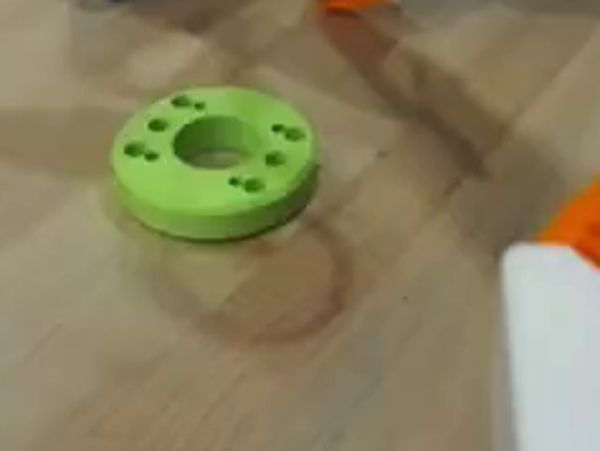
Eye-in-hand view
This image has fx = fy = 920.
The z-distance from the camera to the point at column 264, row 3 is 55.3 cm.
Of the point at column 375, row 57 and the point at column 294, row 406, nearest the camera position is the point at column 294, row 406.
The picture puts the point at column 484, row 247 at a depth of 40.3 cm.
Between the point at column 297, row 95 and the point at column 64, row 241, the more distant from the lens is the point at column 297, row 95.
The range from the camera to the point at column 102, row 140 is 45.7 cm.
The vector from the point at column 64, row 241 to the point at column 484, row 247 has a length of 17.7 cm.
